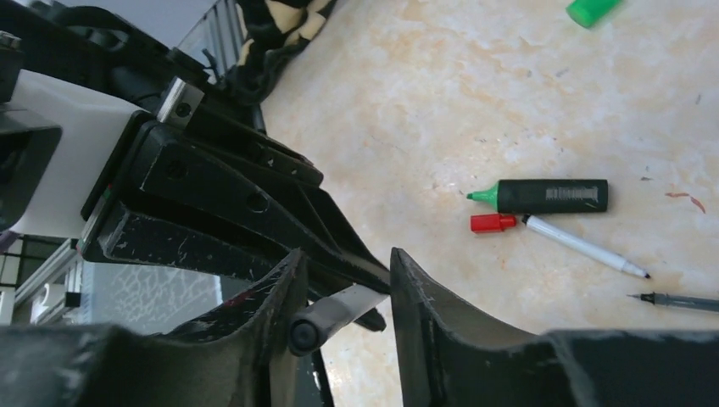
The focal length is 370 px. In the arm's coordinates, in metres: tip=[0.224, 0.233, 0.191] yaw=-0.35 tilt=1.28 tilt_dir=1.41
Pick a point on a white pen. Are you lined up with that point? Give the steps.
White pen: at (607, 258)
Spot straight below the gripper: (372, 264)
Error right in the image ≈ 0.095 m
Error up in the image ≈ 0.020 m
Image right, in the arm's axes = (cos(yaw), sin(yaw)) = (cos(-0.35), sin(-0.35)) = (0.939, -0.343)
Image up, in the arm's axes = (-sin(yaw), cos(yaw)) = (0.343, 0.939)
Move = error right × image right + error up × image up = 0.095 × (0.939, -0.343) + 0.020 × (0.343, 0.939) = (0.096, -0.014) m
Target = tip + move = (0.224, 0.233) + (0.096, -0.014) = (0.320, 0.219) m
Distance to move = √(0.096² + (-0.014)²) = 0.097 m
Lined up (within 0.02 m)? 0.097 ≥ 0.02, so no
